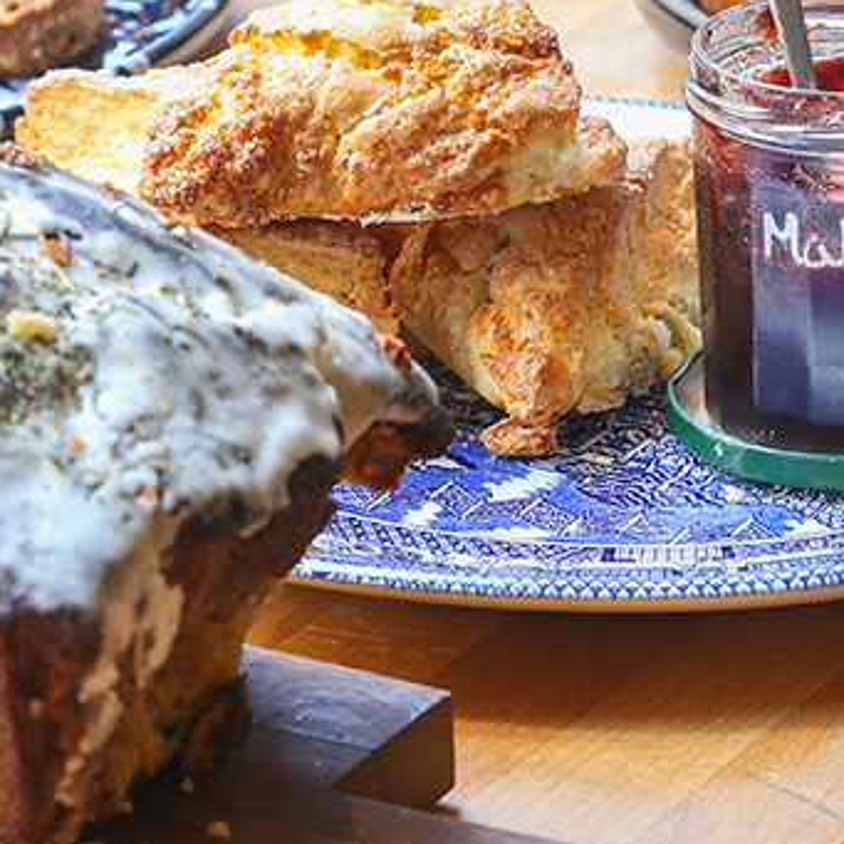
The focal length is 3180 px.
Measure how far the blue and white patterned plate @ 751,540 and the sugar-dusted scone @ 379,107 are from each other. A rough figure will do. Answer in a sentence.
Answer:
The 3D distance between the blue and white patterned plate @ 751,540 and the sugar-dusted scone @ 379,107 comes to 11 centimetres.
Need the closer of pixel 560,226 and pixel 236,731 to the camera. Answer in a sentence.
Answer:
Measured from the camera, the closer of pixel 560,226 and pixel 236,731 is pixel 236,731.
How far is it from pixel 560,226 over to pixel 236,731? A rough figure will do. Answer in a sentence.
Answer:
The segment joining pixel 560,226 and pixel 236,731 has a length of 15 centimetres.
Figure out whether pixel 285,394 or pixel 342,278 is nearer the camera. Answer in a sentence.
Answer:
Of the two, pixel 342,278 and pixel 285,394, the one nearest the camera is pixel 285,394.
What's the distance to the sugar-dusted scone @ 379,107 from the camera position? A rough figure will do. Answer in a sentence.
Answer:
The sugar-dusted scone @ 379,107 is at a depth of 62 centimetres.
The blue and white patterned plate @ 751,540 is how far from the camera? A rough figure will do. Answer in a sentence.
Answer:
Along the camera's viewing axis, the blue and white patterned plate @ 751,540 is 60 centimetres out.
